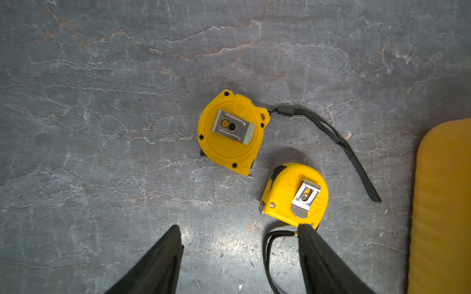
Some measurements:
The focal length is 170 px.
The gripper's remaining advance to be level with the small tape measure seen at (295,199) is 5 centimetres.
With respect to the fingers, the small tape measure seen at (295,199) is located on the right.
